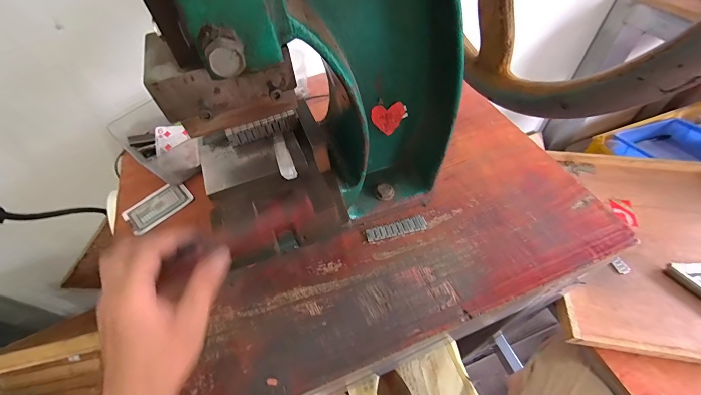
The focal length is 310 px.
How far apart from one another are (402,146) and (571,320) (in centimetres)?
38.5

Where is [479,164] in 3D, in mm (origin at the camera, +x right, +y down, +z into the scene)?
(183, -47, 435)

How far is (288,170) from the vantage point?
0.302 m

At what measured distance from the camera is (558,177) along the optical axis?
0.407m

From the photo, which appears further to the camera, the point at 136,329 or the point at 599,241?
the point at 599,241

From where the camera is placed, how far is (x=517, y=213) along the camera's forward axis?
0.384 metres

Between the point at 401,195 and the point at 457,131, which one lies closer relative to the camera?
the point at 401,195

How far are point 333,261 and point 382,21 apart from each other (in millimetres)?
254

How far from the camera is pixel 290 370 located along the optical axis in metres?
0.299

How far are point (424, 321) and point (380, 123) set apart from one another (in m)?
0.219

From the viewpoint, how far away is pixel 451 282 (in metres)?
0.338

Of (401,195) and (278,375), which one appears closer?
(278,375)

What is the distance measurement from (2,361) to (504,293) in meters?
0.772

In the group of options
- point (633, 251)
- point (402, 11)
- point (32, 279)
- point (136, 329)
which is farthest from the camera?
point (32, 279)

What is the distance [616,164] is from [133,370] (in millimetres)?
865

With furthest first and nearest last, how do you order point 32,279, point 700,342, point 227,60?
point 32,279 > point 700,342 > point 227,60

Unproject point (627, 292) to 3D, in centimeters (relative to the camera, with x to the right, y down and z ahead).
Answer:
(46.6, 16.0, 51.5)

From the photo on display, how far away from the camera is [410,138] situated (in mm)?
390

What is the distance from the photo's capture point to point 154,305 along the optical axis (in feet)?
0.681

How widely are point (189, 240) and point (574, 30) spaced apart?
1048mm

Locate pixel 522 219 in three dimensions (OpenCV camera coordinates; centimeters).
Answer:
(21.3, 2.7, 37.9)

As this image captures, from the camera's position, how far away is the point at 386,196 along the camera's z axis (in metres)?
0.386

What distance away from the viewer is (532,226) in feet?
1.222
